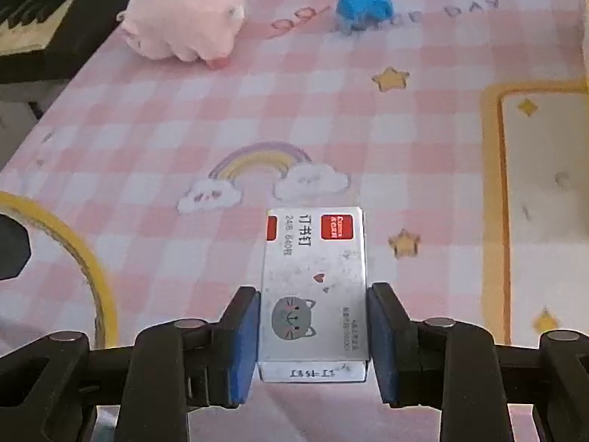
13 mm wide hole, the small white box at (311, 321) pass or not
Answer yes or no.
no
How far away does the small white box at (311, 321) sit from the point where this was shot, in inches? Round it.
5 in
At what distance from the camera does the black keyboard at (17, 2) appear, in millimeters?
650 mm
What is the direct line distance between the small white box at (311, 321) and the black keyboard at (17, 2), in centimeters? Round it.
70 cm
